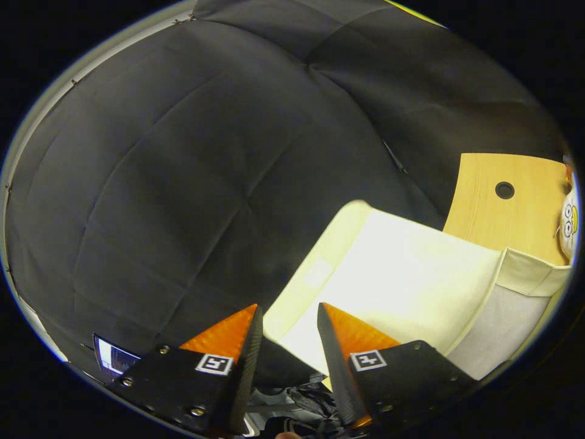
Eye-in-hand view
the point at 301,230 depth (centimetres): 65.2
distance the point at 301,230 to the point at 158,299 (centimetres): 54.6
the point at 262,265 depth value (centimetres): 62.1
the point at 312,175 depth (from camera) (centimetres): 63.2
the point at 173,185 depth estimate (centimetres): 48.1
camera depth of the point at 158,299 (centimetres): 47.9
